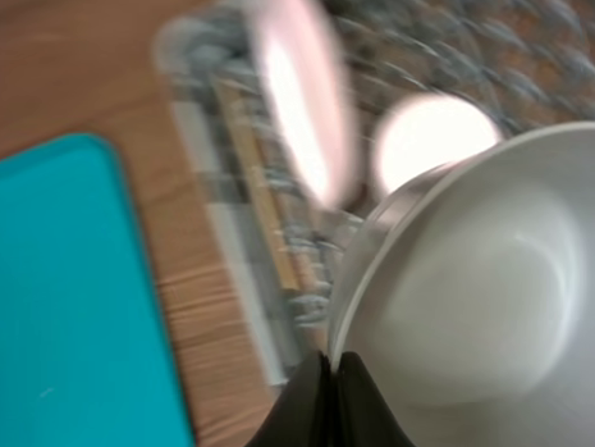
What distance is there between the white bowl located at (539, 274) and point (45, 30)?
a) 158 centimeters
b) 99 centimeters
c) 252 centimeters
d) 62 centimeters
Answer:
d
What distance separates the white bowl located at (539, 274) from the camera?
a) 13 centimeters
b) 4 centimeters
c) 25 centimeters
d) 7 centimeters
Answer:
a
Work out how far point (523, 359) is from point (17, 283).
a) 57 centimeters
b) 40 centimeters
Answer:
a
